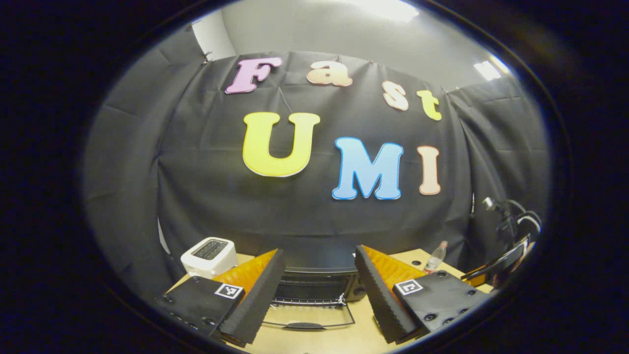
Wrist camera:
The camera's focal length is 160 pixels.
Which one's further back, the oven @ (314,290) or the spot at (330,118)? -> The spot at (330,118).
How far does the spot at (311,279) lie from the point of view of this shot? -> About 45cm from the camera.
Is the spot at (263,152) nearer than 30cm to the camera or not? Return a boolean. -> False
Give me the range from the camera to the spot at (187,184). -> 57cm from the camera.
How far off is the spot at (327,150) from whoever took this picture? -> The camera is 68cm from the spot at (327,150).
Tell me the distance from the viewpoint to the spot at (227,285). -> About 6cm from the camera.
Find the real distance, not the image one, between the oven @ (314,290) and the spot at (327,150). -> My estimate is 64cm.
